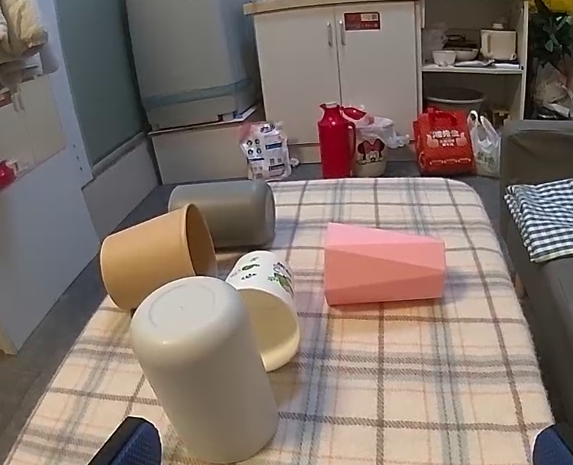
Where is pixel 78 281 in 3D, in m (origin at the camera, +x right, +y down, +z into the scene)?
(-0.776, 0.158, 1.536)

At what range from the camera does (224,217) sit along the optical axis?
0.457 meters

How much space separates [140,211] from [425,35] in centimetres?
153.9

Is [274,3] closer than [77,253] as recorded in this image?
No

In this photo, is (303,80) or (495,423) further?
(303,80)

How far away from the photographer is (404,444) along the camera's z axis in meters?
0.250

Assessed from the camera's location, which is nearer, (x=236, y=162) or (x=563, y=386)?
(x=563, y=386)

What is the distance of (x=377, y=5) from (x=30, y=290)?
68.00 inches

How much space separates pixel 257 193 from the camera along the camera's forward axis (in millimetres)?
460

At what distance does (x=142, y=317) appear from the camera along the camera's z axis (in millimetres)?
239

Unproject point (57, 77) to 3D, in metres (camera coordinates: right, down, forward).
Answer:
(-0.871, -0.603, 1.468)

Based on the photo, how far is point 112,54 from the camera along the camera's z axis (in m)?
1.838

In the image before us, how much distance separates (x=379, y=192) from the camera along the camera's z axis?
0.567 meters

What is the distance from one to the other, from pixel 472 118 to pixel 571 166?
2.962 feet

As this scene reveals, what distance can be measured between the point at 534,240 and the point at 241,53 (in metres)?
1.645

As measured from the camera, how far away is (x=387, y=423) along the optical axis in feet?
0.876

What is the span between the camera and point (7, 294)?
1220mm

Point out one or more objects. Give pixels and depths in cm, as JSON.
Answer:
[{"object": "grey cup", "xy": [225, 212], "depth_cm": 45.6}, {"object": "white printed cup", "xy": [266, 306], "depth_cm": 30.8}, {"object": "cream cup", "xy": [203, 365], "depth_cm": 22.1}, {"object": "pink faceted cup", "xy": [386, 263], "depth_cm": 34.6}, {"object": "red flask", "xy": [337, 149], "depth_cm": 174.7}, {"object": "brown paper cup", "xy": [155, 257], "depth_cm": 37.3}]
